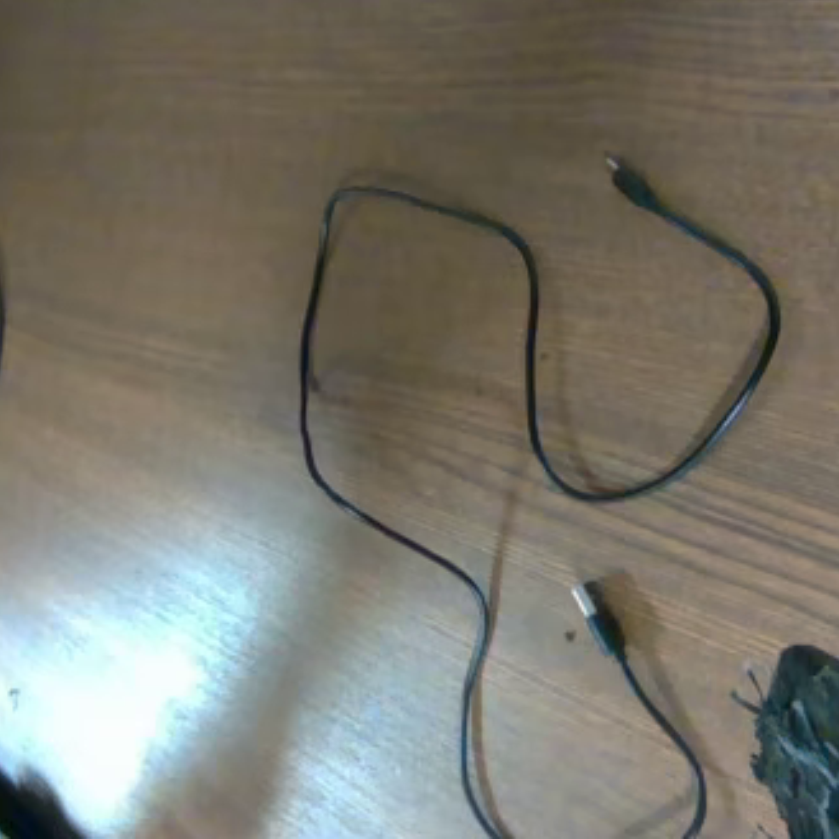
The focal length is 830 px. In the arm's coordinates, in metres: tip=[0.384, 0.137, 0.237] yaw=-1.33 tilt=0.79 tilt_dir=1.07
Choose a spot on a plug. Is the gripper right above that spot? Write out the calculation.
Plug: pixel (592, 598)
Spot straight below the gripper: (793, 520)
Error right in the picture ≈ -0.074 m
Error up in the picture ≈ -0.035 m
Picture right, in the arm's axes = (cos(yaw), sin(yaw)) = (cos(-1.33), sin(-1.33)) = (0.238, -0.971)
Picture up, in the arm's axes = (-sin(yaw), cos(yaw)) = (0.971, 0.238)
Move = error right × picture right + error up × picture up = -0.074 × (0.238, -0.971) + (-0.035) × (0.971, 0.238) = (-0.052, 0.064) m
Target = tip + move = (0.384, 0.137) + (-0.052, 0.064) = (0.332, 0.201) m
Length of the move = √((-0.052)² + 0.064²) = 0.082 m
Lined up (within 0.02 m)? 0.082 ≥ 0.02, so no
